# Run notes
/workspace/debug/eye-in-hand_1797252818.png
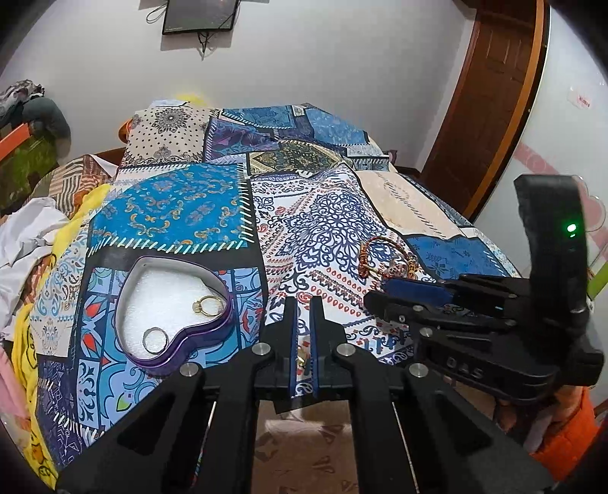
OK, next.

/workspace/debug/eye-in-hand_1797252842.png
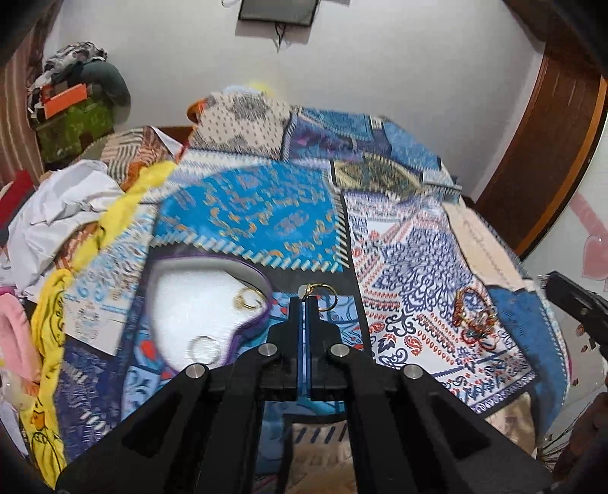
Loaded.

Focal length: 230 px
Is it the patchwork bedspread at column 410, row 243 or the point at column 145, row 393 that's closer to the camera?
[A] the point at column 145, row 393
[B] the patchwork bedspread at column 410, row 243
[A] the point at column 145, row 393
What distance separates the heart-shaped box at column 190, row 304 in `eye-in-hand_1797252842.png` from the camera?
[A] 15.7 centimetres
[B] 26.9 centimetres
[A] 15.7 centimetres
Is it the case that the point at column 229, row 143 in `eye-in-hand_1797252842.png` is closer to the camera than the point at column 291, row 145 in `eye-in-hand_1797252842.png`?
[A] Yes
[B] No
[A] Yes
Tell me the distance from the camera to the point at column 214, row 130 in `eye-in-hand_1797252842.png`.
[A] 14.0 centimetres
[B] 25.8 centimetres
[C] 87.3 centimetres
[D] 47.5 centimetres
[D] 47.5 centimetres
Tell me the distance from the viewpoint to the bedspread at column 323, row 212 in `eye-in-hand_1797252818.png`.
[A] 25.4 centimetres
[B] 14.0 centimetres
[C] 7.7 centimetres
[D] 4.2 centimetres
[A] 25.4 centimetres
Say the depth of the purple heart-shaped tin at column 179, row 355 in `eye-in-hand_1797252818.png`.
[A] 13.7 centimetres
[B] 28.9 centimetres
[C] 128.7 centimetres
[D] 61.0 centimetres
[A] 13.7 centimetres
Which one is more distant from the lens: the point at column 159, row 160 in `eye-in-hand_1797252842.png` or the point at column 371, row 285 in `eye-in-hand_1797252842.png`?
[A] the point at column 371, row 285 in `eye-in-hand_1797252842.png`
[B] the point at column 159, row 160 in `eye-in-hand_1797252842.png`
[B] the point at column 159, row 160 in `eye-in-hand_1797252842.png`
